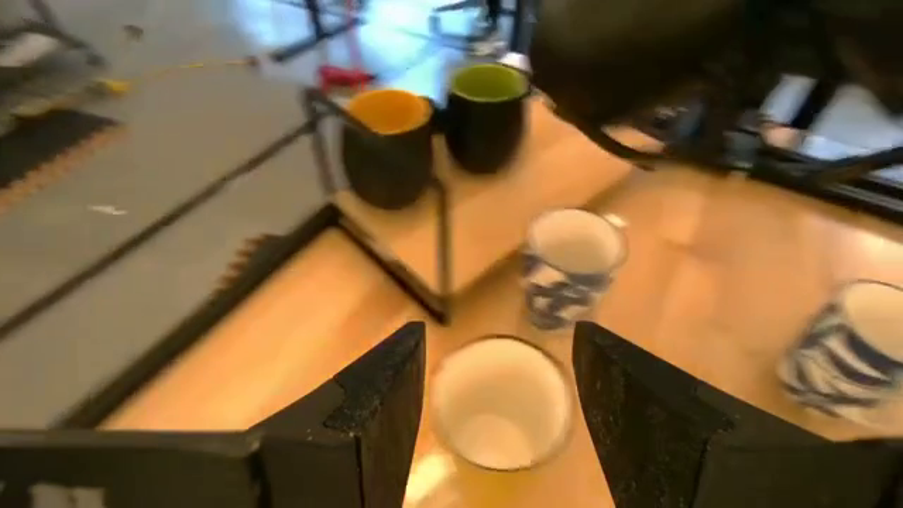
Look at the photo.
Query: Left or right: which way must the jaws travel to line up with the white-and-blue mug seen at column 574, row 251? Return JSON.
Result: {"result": "right"}
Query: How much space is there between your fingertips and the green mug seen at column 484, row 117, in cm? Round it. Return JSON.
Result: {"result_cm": 43}
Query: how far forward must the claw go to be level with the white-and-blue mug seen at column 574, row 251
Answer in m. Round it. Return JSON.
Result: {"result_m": 0.30}
